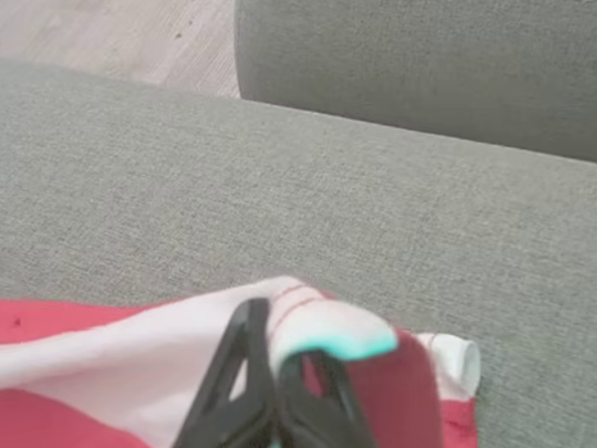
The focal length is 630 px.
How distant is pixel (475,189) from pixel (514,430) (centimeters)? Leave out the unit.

10.0

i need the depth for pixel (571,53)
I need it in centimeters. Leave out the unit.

37.9

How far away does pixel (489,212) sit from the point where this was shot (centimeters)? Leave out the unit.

23.7

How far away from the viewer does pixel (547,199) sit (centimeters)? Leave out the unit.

23.9

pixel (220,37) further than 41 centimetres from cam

Yep.

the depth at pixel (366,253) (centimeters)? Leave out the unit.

22.7

